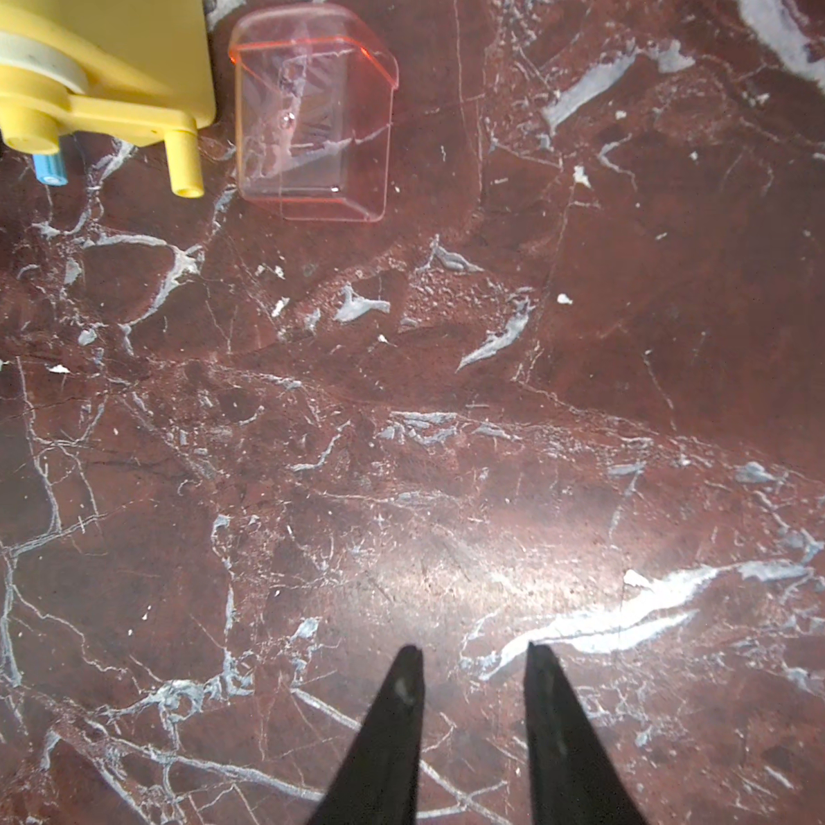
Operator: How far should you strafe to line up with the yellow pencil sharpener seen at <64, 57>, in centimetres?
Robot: 13.2 centimetres left
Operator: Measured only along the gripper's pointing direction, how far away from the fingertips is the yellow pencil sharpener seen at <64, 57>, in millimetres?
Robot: about 116 millimetres
